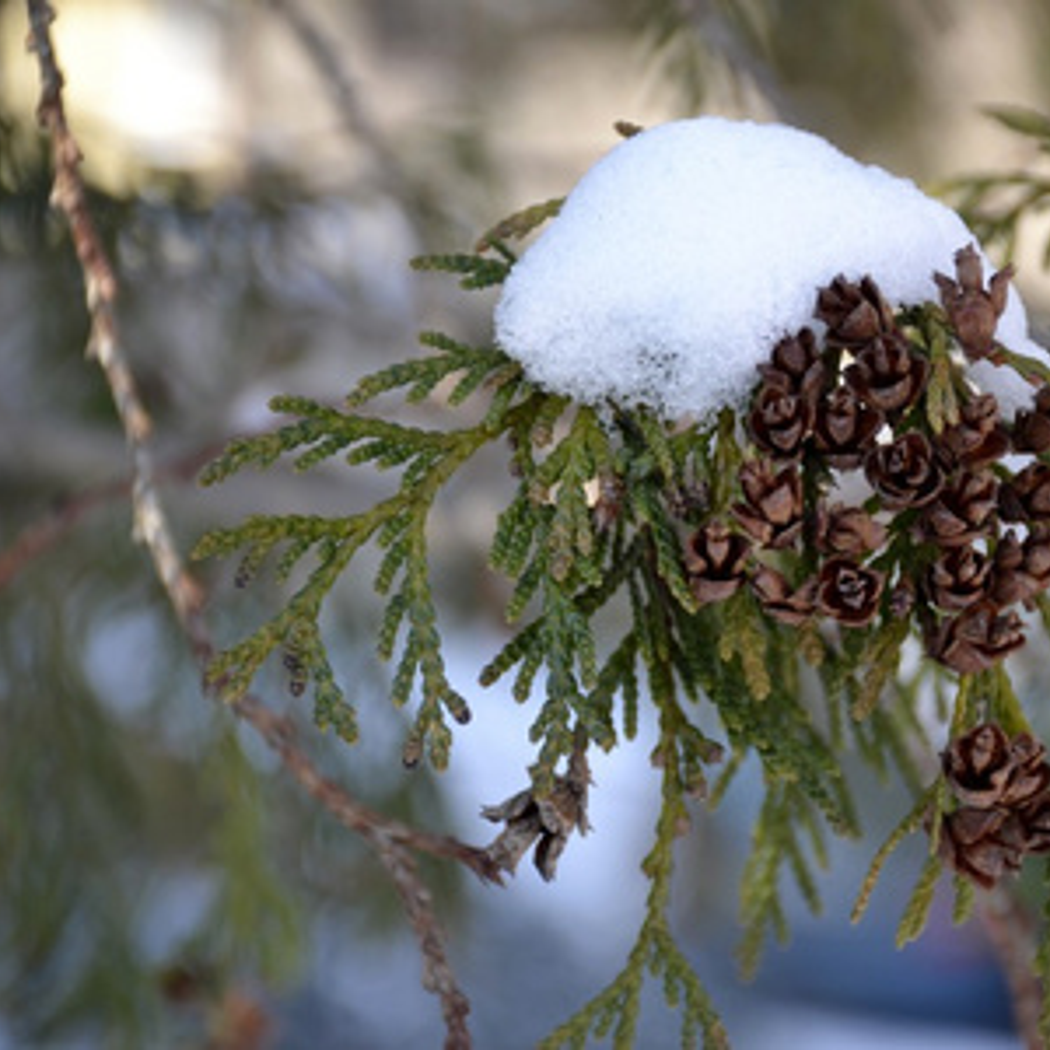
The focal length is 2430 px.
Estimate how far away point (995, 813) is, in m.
0.25
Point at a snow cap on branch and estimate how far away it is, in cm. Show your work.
Position in the image: (722, 267)
Opposite edges: (498, 309), (967, 232)
Size in the image = √((967 − 498)² + (309 − 232)²) = 475 px
True size ≈ 5.1 cm
Depth = focal length × true size / size in the image = 2430 × 5.1 / 475 = 26.1 cm
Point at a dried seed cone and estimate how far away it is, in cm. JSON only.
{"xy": [995, 768], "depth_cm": 25.2}
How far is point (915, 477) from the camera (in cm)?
24.7
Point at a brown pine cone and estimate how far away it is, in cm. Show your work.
Position in the image: (974, 302)
Opposite edges: (967, 246), (978, 358)
Size in the image = √((978 − 967)² + (358 − 246)²) = 113 px
True size ≈ 1.2 cm
Depth = focal length × true size / size in the image = 2430 × 1.2 / 113 = 25.8 cm
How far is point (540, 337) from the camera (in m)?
0.26
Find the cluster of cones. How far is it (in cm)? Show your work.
Position in the image: (904, 477)
Opposite edges: (845, 278), (936, 659)
Size in the image = √((936 − 845)² + (659 − 278)²) = 392 px
True size ≈ 4.0 cm
Depth = focal length × true size / size in the image = 2430 × 4.0 / 392 = 24.8 cm
